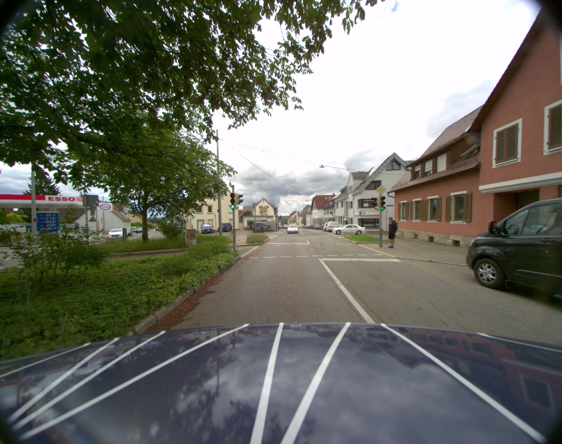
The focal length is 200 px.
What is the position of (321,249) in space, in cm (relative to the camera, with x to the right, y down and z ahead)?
(230, 151, 1162)

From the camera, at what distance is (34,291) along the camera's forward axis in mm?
4179

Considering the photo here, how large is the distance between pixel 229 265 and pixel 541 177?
11.5 metres

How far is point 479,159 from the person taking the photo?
9973 mm

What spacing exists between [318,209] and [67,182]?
74.6 m

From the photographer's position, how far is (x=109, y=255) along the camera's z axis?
3.92 m

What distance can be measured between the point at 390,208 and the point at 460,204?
18.7 meters

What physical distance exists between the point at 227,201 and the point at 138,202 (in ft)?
107

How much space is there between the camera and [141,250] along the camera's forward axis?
10638 mm

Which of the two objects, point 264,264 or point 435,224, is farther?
point 435,224

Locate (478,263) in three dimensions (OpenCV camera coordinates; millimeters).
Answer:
(4972, 1006, 5003)

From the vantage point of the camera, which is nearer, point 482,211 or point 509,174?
point 509,174

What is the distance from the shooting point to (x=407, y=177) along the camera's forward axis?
705 inches

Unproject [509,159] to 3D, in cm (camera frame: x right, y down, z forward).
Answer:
(944, -267, 820)

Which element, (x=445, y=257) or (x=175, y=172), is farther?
(x=445, y=257)

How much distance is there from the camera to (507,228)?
13.7 ft

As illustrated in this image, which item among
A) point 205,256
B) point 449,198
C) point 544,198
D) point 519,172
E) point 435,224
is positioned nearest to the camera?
point 205,256

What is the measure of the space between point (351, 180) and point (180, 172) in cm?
3428

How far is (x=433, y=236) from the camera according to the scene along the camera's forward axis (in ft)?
43.8

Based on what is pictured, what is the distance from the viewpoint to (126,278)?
491cm

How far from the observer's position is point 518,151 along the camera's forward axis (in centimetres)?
781

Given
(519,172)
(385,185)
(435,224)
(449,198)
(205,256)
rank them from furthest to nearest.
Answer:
(385,185), (435,224), (449,198), (519,172), (205,256)

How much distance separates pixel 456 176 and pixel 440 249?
4145mm
